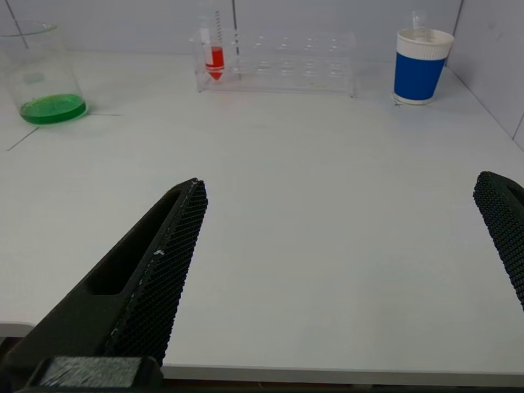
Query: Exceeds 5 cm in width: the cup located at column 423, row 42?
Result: yes
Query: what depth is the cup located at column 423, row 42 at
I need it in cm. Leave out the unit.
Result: 46.3
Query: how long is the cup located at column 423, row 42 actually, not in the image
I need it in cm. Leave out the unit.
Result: 10.9
